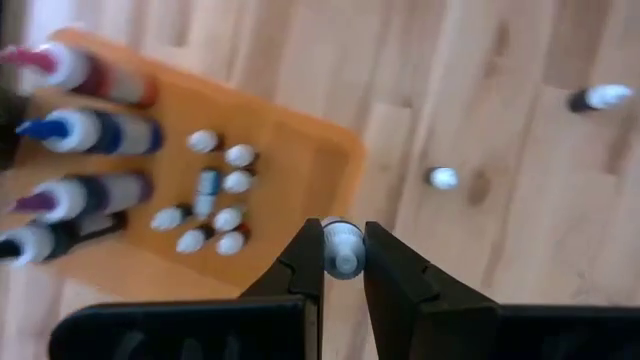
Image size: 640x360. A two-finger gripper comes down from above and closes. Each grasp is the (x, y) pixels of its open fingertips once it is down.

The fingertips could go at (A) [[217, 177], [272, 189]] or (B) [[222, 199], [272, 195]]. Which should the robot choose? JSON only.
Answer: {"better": "A", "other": "blocked"}

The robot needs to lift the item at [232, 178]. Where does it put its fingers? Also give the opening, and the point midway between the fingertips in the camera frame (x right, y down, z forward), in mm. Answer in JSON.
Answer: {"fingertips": [[220, 183], [270, 178]], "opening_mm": 45, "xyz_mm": [-67, -2, 284]}

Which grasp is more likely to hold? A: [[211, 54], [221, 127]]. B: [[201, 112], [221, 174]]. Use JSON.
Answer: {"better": "B", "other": "finger_hits_object"}

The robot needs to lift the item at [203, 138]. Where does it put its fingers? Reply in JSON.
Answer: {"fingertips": [[211, 164], [212, 121]]}

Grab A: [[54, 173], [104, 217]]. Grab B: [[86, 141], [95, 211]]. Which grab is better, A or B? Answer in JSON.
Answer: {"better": "A", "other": "blocked"}

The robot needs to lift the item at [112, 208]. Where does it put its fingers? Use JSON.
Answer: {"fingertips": [[72, 160], [86, 229]]}

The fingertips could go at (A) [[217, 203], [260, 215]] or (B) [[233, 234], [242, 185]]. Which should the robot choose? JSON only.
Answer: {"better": "A", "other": "blocked"}

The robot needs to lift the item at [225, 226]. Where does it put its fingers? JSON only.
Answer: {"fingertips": [[209, 214], [265, 211]]}

